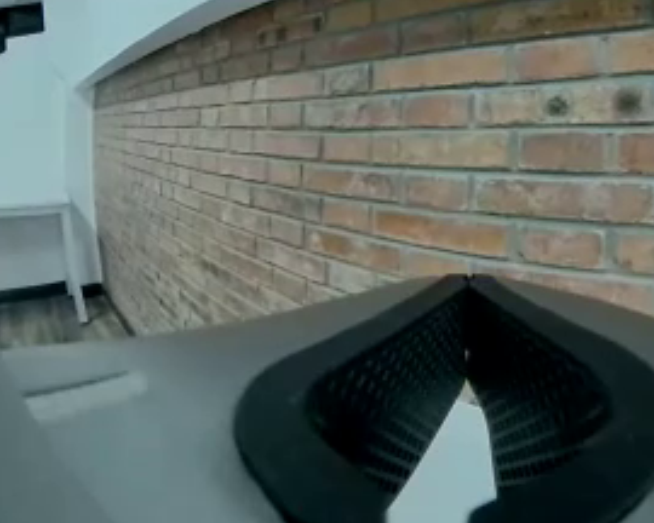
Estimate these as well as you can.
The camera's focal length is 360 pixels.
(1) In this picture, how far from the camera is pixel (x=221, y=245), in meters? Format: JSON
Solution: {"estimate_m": 1.050}
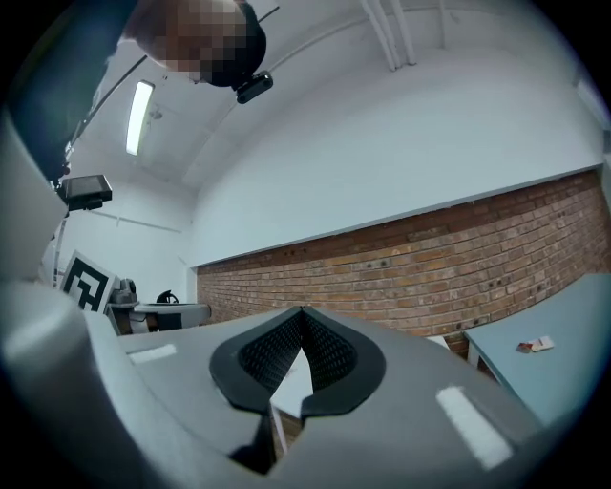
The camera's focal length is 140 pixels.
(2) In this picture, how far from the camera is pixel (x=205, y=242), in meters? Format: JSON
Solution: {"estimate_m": 1.892}
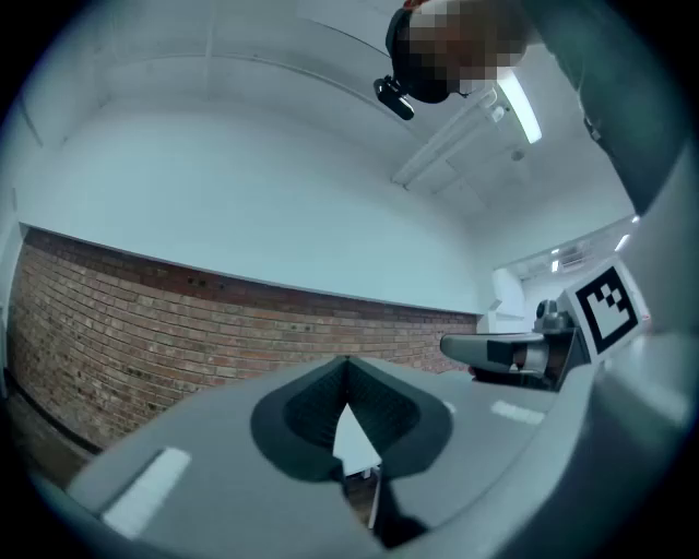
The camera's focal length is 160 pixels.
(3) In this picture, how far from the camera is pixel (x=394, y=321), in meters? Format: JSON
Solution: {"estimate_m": 1.280}
